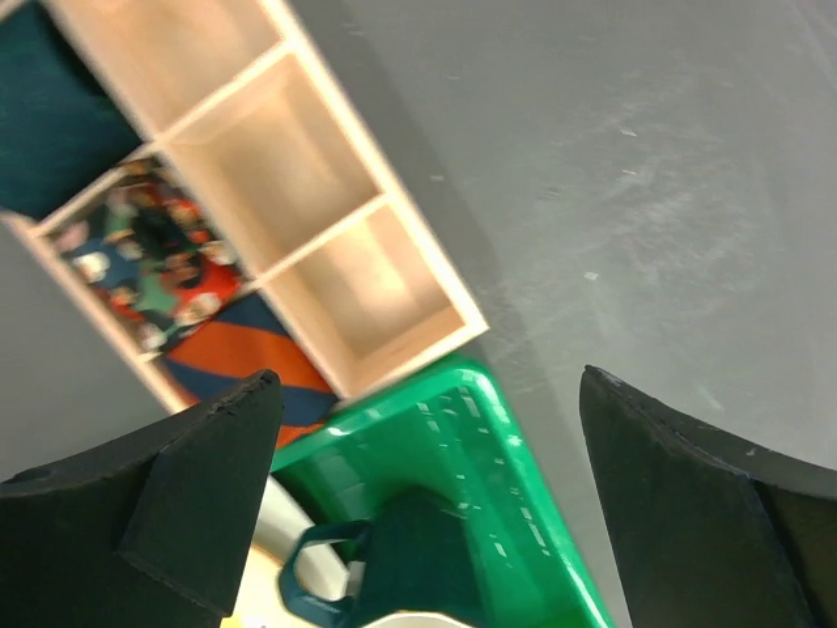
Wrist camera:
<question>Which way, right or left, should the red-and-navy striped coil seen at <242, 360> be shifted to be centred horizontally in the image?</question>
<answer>Right.</answer>
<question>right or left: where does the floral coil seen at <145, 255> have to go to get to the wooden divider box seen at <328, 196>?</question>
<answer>Right.</answer>
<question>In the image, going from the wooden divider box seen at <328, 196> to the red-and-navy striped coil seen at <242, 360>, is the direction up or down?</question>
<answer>Down.</answer>
